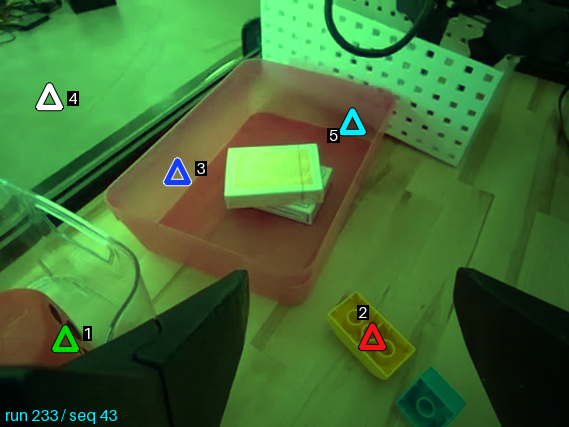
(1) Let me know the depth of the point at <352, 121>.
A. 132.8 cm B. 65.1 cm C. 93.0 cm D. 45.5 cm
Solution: D
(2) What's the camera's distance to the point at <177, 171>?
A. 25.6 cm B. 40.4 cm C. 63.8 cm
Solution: B
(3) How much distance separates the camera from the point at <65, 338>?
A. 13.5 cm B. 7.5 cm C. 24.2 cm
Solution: C
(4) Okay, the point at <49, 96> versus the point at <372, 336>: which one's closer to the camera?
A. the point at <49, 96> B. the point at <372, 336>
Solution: B
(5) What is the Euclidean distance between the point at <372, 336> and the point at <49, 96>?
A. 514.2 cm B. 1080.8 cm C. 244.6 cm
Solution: C
